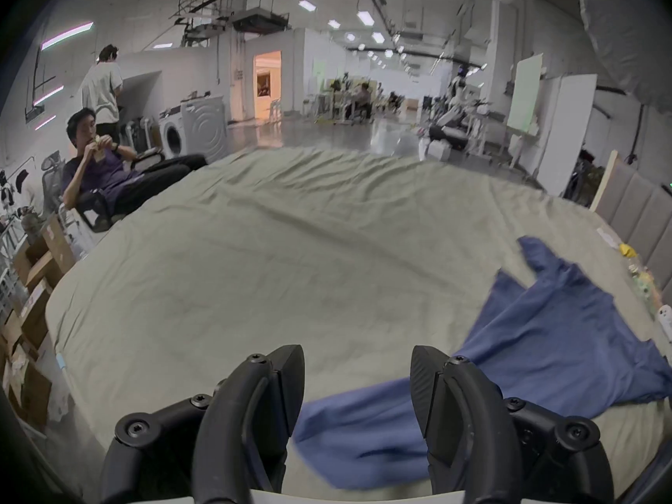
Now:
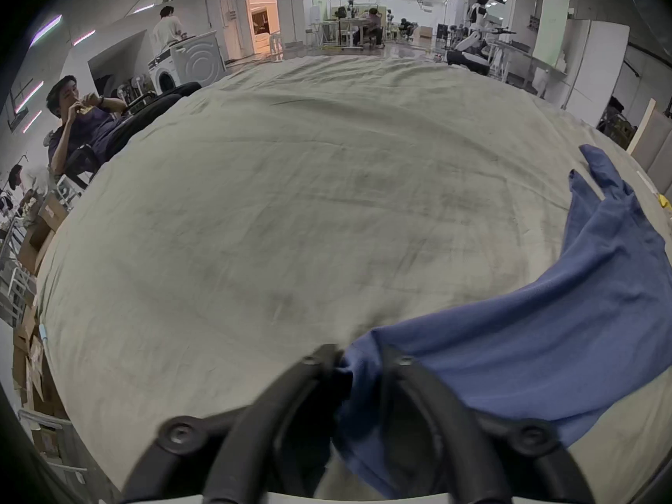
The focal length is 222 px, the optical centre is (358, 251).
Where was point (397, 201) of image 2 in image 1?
[345, 318]
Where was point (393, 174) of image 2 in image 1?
[346, 298]
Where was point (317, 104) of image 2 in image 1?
[302, 223]
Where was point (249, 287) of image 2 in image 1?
hidden
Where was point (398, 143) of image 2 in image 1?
[354, 269]
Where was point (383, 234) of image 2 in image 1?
[334, 340]
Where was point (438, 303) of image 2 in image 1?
[360, 380]
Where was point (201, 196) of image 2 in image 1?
[221, 298]
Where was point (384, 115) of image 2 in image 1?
[350, 239]
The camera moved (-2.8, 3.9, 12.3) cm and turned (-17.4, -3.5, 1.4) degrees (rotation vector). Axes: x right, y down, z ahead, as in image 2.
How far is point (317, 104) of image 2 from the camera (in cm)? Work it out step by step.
Match in image 1: (302, 223)
Lens distortion: too large to triangulate
Depth ~ 28.6 cm
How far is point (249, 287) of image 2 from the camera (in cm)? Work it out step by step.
Match in image 1: hidden, so can't triangulate
Depth ~ 13.0 cm
